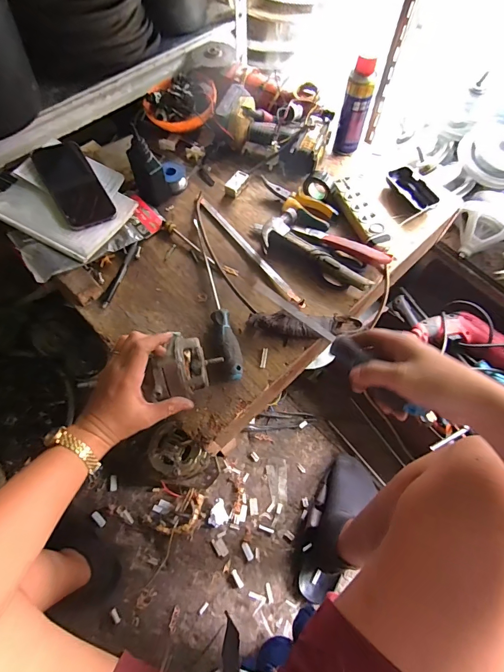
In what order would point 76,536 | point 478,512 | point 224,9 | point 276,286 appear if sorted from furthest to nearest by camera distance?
1. point 224,9
2. point 76,536
3. point 276,286
4. point 478,512

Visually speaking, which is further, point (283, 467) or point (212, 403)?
point (283, 467)

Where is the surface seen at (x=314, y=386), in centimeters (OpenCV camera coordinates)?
(14.6, 11.8, 84.1)

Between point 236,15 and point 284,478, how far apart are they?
3.261 feet

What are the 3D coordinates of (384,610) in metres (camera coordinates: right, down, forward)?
(0.130, 0.269, 0.354)

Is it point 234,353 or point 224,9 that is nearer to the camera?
point 234,353

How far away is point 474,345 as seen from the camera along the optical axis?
2.385ft

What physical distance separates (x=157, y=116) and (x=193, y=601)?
949mm

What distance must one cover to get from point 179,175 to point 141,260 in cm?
18.9

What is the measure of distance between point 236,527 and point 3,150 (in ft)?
2.73

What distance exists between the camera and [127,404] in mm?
408

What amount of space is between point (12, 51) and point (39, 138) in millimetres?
135

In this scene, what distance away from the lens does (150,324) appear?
0.58 metres

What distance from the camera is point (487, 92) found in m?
0.75

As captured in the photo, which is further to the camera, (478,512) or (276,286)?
(276,286)

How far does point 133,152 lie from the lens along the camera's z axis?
2.004 feet

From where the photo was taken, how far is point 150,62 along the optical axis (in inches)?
28.20

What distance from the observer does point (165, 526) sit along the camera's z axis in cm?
72.4

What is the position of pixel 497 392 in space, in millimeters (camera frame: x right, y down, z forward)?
(195, 44, 286)

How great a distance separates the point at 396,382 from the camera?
1.046 ft

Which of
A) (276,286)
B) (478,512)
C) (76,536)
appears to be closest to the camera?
(478,512)

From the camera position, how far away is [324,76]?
0.91 metres

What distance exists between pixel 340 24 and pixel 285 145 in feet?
1.34
